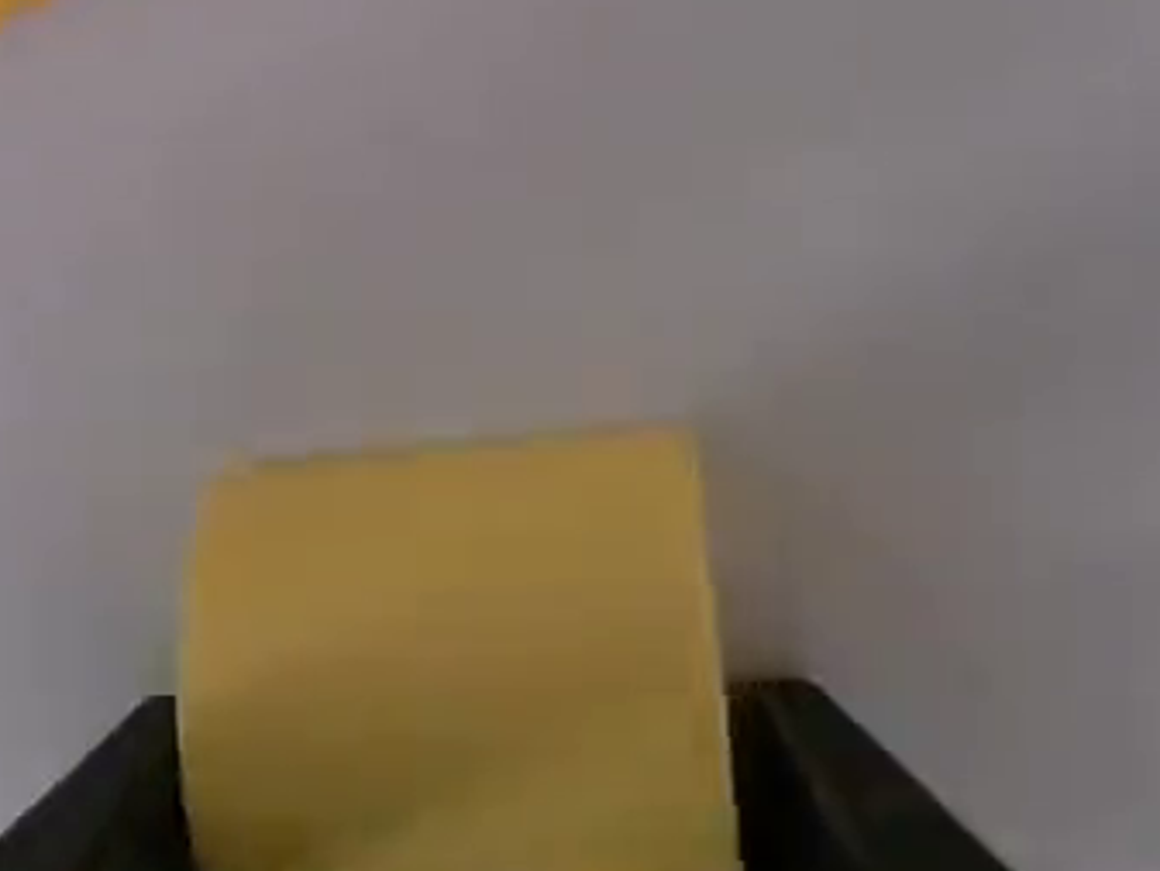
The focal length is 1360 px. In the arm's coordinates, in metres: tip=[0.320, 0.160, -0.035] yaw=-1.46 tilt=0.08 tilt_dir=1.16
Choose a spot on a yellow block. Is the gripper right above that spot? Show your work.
Yellow block: at (456, 635)
Spot straight below the gripper: (485, 765)
Error right in the image ≈ -0.001 m
Error up in the image ≈ 0.021 m
Image right, in the arm's axes = (cos(yaw), sin(yaw)) = (cos(-1.46), sin(-1.46)) = (0.111, -0.994)
Image up, in the arm's axes = (-sin(yaw), cos(yaw)) = (0.994, 0.111)
Move = error right × image right + error up × image up = -0.001 × (0.111, -0.994) + 0.021 × (0.994, 0.111) = (0.021, 0.003) m
Target = tip + move = (0.320, 0.160) + (0.021, 0.003) = (0.341, 0.163) m
Length of the move = √(0.021² + 0.003²) = 0.021 m
Lined up (within 0.02 m)? 0.021 ≥ 0.02, so no
